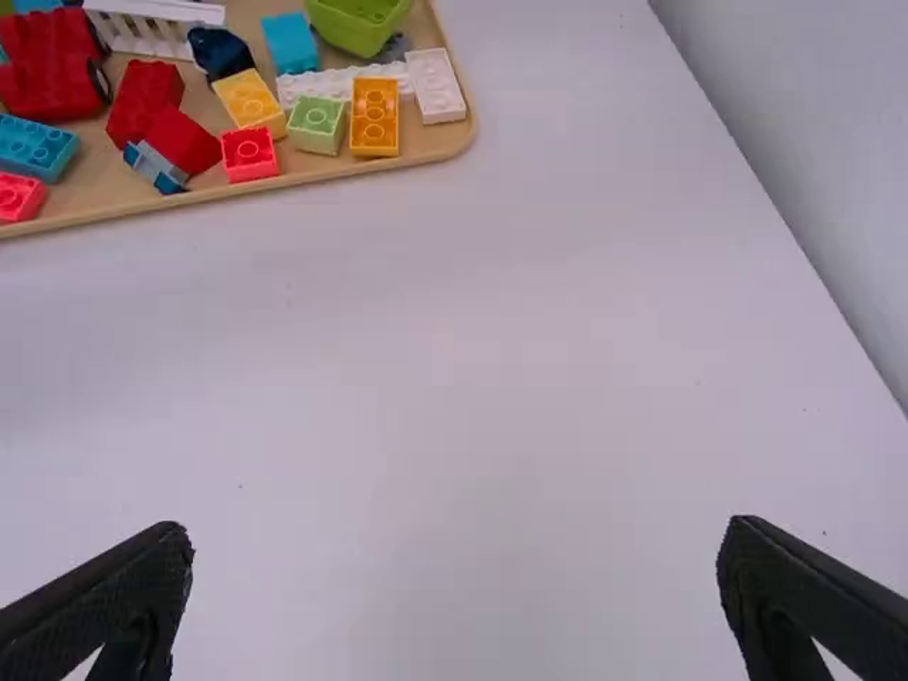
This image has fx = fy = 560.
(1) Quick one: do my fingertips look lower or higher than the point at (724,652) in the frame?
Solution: higher
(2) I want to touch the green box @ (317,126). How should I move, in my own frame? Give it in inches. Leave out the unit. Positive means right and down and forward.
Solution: (-3.8, -1.7, 13.0)
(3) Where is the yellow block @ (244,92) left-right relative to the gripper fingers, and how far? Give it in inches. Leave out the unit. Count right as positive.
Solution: -5.7
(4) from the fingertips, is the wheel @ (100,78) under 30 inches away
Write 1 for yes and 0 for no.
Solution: 1
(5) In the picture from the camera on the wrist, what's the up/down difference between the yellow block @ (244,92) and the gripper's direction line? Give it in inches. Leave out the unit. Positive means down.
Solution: -2.5
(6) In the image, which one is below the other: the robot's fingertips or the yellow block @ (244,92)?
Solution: the robot's fingertips
